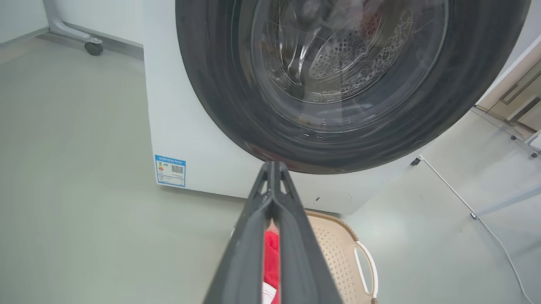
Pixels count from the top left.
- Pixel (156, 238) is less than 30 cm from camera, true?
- no
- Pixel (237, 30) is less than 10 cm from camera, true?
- no
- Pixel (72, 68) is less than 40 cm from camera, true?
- no
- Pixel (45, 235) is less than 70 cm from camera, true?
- yes
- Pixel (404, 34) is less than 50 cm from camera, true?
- yes
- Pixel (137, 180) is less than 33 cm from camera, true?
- no
